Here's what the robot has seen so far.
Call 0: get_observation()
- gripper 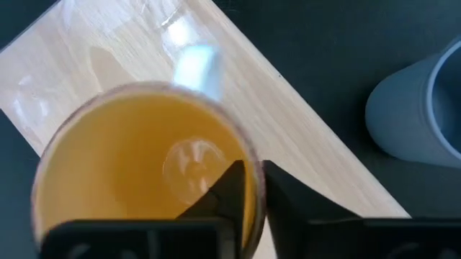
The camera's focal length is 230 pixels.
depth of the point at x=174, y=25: 0.196 m.
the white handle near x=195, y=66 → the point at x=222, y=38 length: 0.032 m.
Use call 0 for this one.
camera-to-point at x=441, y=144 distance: 0.140 m.
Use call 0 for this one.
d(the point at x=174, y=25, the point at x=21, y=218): 0.235 m.
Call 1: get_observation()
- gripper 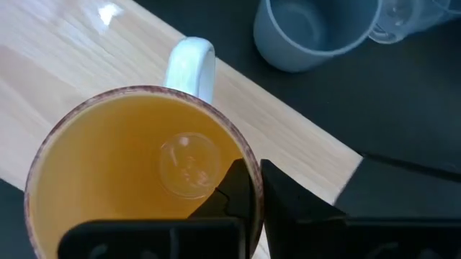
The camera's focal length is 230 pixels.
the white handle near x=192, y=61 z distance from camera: 0.115 m.
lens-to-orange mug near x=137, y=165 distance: 0.132 m.
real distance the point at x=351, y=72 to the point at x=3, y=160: 0.367 m.
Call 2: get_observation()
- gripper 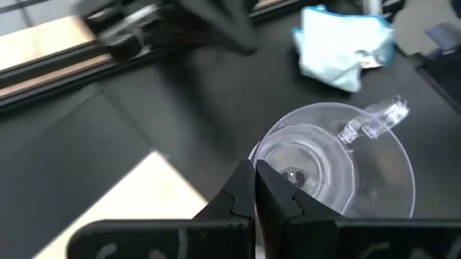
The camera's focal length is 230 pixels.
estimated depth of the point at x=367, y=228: 0.035 m.
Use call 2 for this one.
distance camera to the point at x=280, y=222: 0.064 m.
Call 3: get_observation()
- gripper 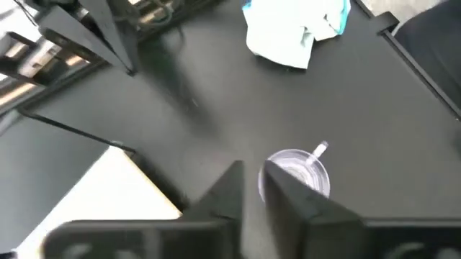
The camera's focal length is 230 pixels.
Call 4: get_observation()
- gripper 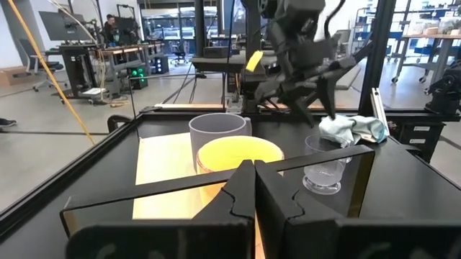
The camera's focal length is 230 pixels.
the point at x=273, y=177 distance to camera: 0.084 m.
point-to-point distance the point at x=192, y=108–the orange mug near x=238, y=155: 0.601 m.
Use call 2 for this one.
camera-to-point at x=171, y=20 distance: 0.197 m.
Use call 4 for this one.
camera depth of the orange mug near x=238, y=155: 0.266 m.
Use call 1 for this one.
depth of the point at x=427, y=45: 0.273 m.
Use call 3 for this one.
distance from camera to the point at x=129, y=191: 0.315 m.
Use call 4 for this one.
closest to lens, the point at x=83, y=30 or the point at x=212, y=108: The point at x=212, y=108.
